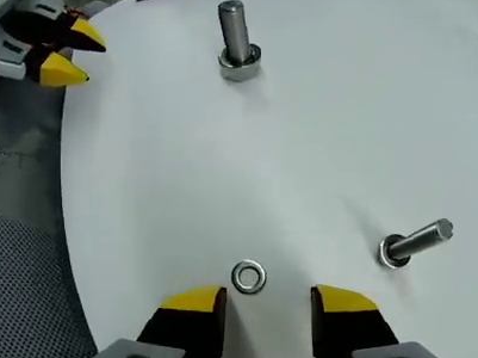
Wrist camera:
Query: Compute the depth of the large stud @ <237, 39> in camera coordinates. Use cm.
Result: 17.0 cm
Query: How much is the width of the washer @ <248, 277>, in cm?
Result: 2.0 cm
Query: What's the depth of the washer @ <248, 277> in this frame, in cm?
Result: 13.6 cm
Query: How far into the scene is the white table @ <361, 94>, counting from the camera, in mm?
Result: 188 mm
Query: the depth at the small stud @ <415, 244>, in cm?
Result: 9.6 cm
